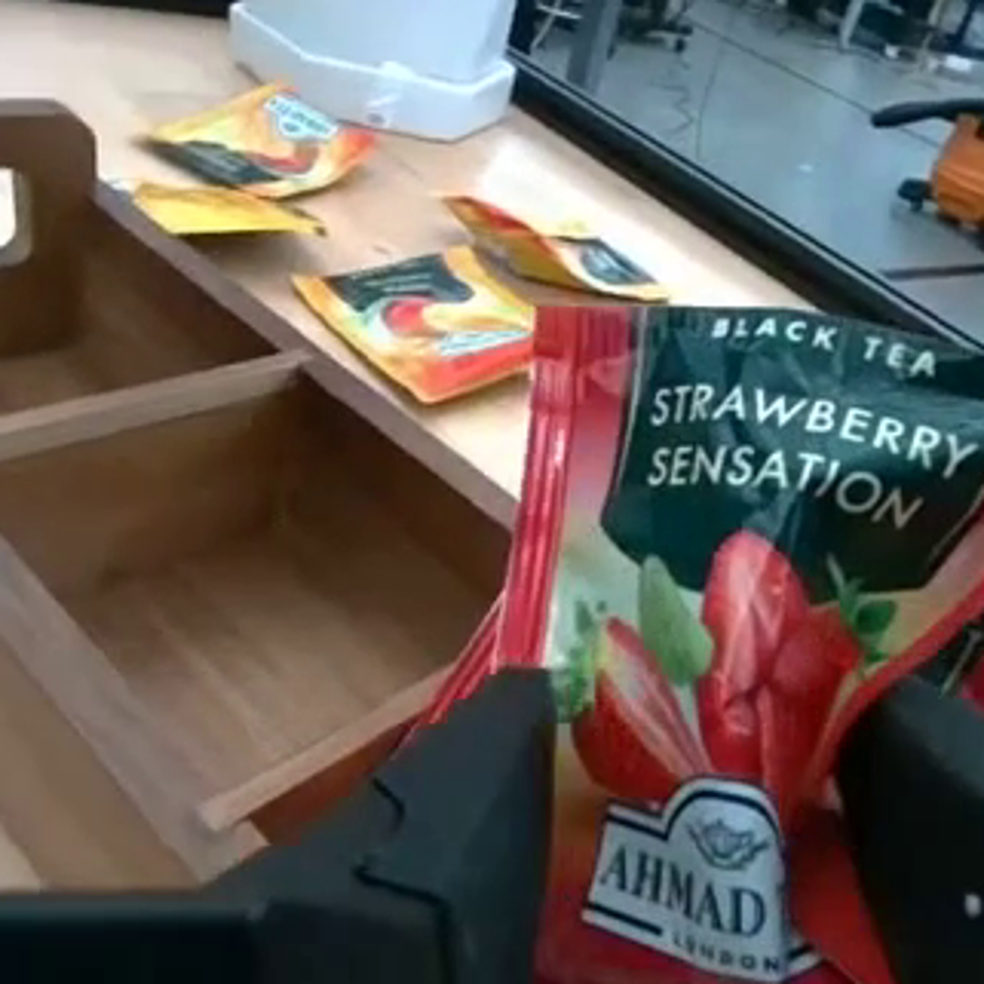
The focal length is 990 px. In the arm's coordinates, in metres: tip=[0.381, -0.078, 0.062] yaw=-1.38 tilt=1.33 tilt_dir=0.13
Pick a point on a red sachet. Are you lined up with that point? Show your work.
Red sachet: pixel (764, 626)
Going straight down, the gripper lands at: (696, 686)
Offset right in the image ≈ 0.000 m
Offset up in the image ≈ -0.011 m, ignoring height (the point only appears above the landing spot because of the viewpoint)
Image right, in the arm's axes = (cos(yaw), sin(yaw)) = (cos(-1.38), sin(-1.38)) = (0.190, -0.982)
Image up, in the arm's axes = (-sin(yaw), cos(yaw)) = (0.982, 0.190)
Move = offset right × image right + offset up × image up = 0.000 × (0.190, -0.982) + (-0.011) × (0.982, 0.190) = (-0.011, -0.002) m
Goal = tip + move = (0.381, -0.078) + (-0.011, -0.002) = (0.370, -0.080) m
Distance to move = √((-0.011)² + (-0.002)²) = 0.011 m
Lined up (within 0.02 m)? 0.011 < 0.02, so yes
